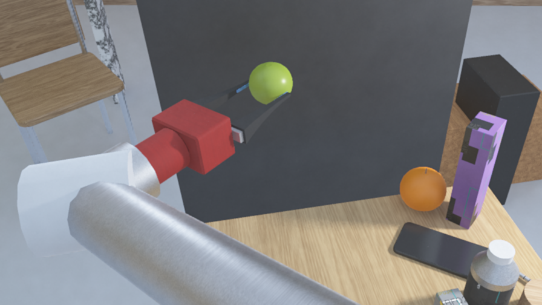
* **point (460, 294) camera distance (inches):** 24.8
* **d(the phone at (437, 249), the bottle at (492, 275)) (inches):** 5.6
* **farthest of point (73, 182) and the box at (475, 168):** box at (475, 168)
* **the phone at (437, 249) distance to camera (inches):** 30.3
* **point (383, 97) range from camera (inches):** 38.0
